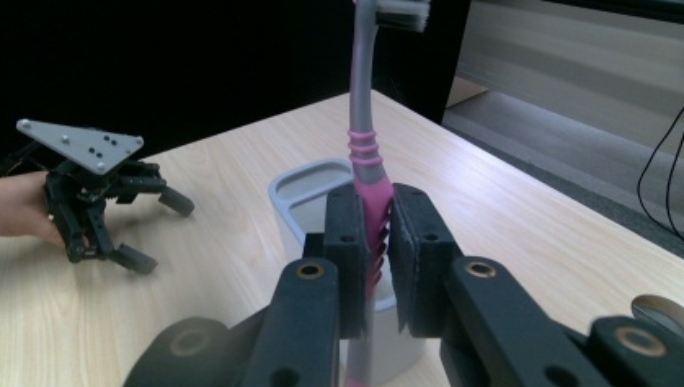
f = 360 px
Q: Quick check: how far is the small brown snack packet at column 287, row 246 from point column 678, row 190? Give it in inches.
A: The camera can't see the small brown snack packet from here.
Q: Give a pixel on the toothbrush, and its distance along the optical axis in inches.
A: column 363, row 151, 3.7 inches
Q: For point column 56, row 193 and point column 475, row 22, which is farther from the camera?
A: Out of point column 56, row 193 and point column 475, row 22, the one further from the camera is point column 475, row 22.
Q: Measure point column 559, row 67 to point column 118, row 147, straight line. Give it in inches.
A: Point column 559, row 67 and point column 118, row 147 are 56.2 inches apart.
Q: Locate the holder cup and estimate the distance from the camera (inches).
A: column 299, row 191, 11.7 inches
